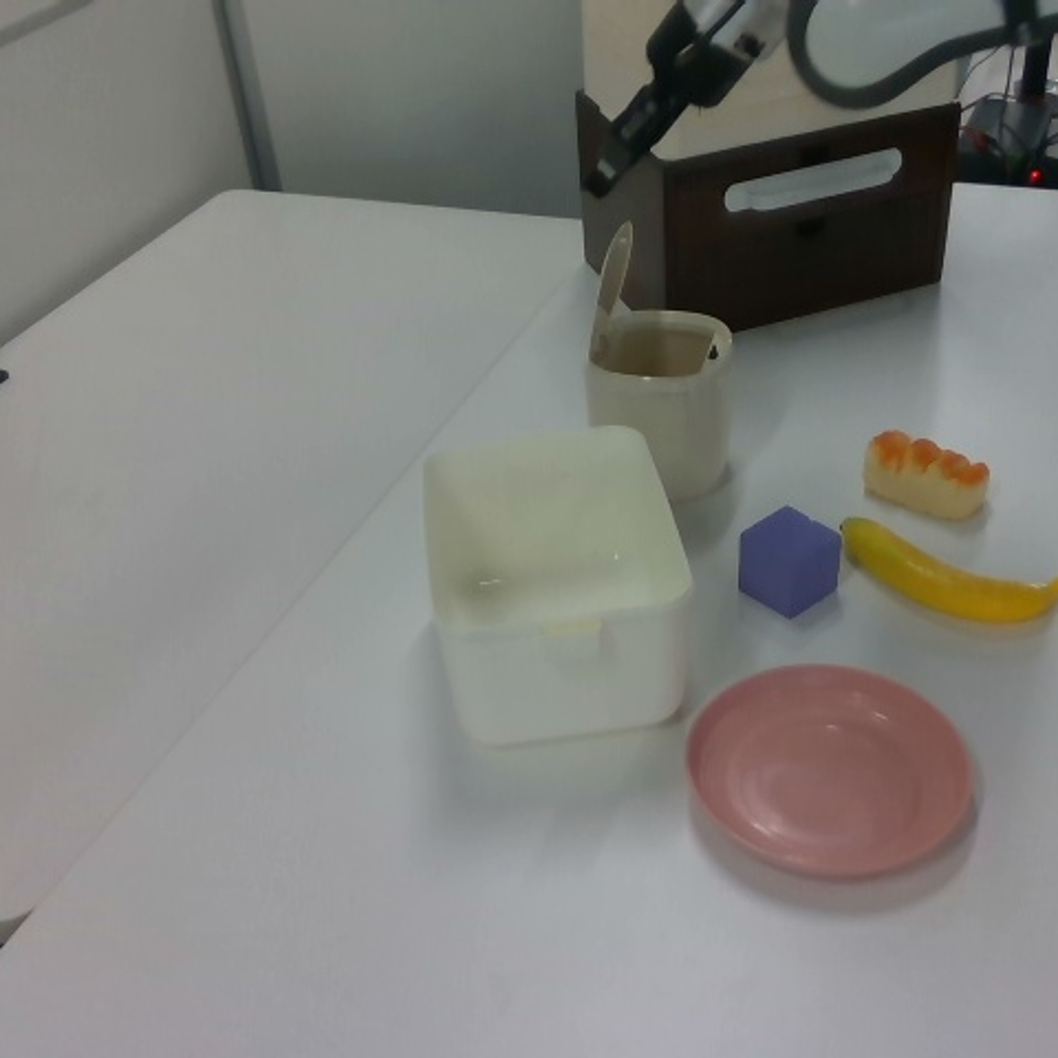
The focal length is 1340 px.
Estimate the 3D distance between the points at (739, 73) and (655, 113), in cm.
7.0
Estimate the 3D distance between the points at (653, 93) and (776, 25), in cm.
10.9
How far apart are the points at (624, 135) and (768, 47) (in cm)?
12.5
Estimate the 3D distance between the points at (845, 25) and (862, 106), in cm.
6.2
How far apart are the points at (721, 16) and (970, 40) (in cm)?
20.2
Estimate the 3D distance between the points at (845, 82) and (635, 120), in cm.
20.9
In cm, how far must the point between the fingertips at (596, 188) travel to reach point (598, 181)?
1.8
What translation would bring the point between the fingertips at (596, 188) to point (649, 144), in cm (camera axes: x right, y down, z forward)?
4.2, -2.0, -6.1
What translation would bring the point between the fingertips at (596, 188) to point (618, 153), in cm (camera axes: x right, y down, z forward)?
1.6, -0.8, -7.8
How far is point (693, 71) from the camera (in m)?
1.021
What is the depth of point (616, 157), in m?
1.092
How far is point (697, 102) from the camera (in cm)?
104.1
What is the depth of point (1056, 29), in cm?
84.0
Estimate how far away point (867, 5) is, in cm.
85.6
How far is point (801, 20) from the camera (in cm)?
88.6
